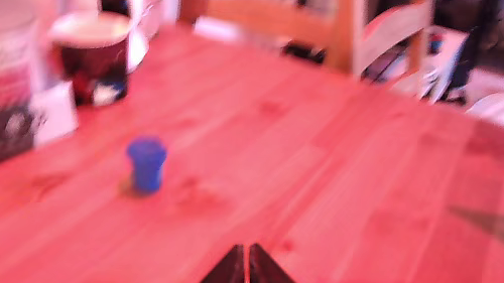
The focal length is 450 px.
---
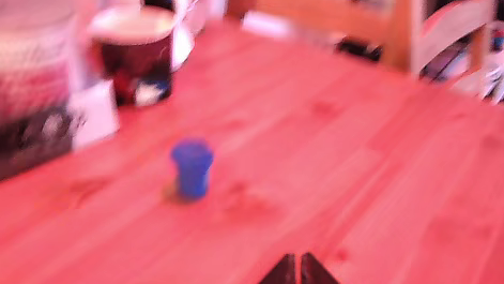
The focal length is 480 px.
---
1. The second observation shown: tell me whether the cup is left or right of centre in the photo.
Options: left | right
left
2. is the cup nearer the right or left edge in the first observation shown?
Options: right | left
left
